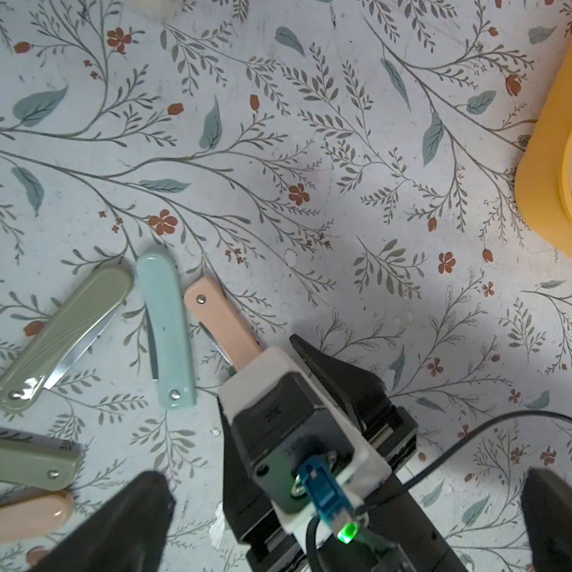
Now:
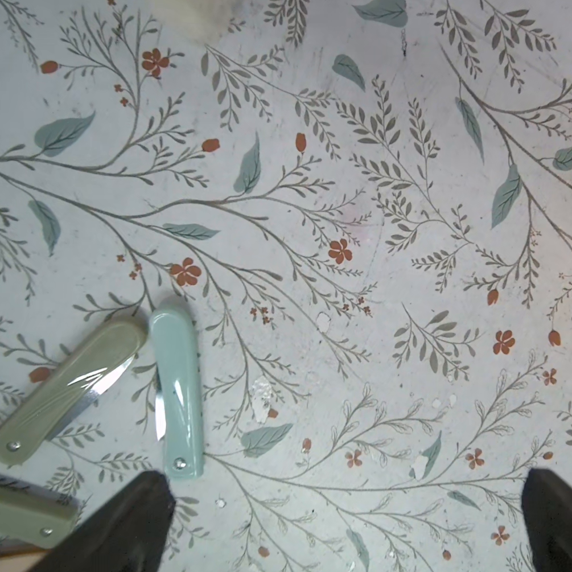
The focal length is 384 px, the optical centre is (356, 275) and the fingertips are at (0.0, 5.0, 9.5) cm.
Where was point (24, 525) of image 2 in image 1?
[31, 470]
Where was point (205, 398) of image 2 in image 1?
[192, 335]
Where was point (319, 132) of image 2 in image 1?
[269, 93]
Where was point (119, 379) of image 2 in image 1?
[110, 325]
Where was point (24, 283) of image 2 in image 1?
[12, 243]
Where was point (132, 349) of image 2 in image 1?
[120, 297]
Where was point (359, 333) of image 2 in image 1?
[323, 265]
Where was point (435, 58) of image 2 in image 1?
[359, 27]
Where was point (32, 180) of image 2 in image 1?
[13, 148]
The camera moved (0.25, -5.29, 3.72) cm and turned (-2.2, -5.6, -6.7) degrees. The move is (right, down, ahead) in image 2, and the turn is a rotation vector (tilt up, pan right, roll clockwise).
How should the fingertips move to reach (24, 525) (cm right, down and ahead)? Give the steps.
In image 1: (31, 470)
Lens distortion: small
With the camera's turn undone = (31, 470) rotated by (2.2, 5.6, 6.7) degrees = (78, 405)
Disparity in y = 405 - 525 = -120 px
Pixels from centre = 405 - 275 = 130 px
Depth = (focal length × move down - pixels from centre × move ahead) / disparity = (384 × (-5.29) - 130 × 3.72) / (-120) = (-2031.36 - 483.6) / (-120) = -2514.96 / (-120) = 21.0 cm
Right of the camera ≈ -18.2 cm
Down from the camera ≈ 13.0 cm
Offset = (right, down, depth) - fingertips = (-18.2, 13.0, 21.0) - (0.0, 5.0, 9.5) = (-18.2, 8.0, 11.5) cm
Is that point where the fingertips would close? no
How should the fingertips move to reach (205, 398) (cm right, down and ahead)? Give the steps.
In image 1: (192, 335)
Lens distortion: small
With the camera's turn undone = (192, 335) rotated by (2.2, 5.6, 6.7) degrees = (231, 302)
Disparity in y = 302 - 398 = -96 px
Pixels from centre = 302 - 275 = 27 px
Depth = (focal length × move down - pixels from centre × move ahead) / disparity = (384 × (-5.29) - 27 × 3.72) / (-96) = (-2031.36 - 100.44) / (-96) = -2131.8 / (-96) = 22.2 cm
Right of the camera ≈ -8.7 cm
Down from the camera ≈ 6.7 cm
Offset = (right, down, depth) - fingertips = (-8.7, 6.7, 22.2) - (0.0, 5.0, 9.5) = (-8.7, 1.7, 12.7) cm
Is that point where the fingertips would close? no
